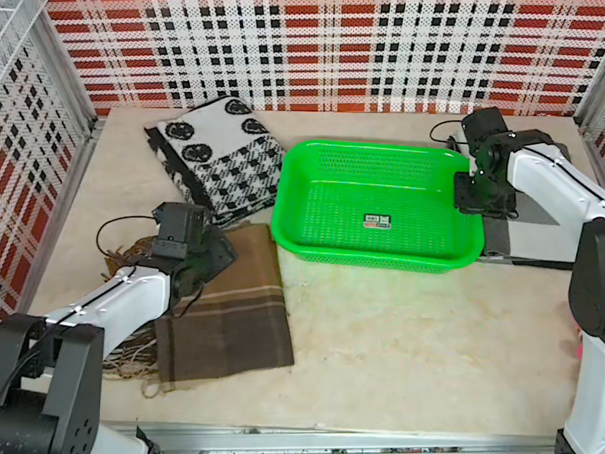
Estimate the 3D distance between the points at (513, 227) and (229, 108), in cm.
65.9
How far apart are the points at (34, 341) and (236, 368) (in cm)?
41.6
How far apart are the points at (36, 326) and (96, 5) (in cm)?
75.8
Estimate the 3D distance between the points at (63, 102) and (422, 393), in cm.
95.1
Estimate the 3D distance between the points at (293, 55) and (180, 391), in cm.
70.5
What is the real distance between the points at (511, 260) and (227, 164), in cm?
58.8
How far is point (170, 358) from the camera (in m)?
0.856
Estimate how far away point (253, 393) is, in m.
0.853
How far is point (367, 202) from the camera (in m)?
1.085
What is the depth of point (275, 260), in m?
0.987
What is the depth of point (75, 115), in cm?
121.0
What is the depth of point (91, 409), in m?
0.470
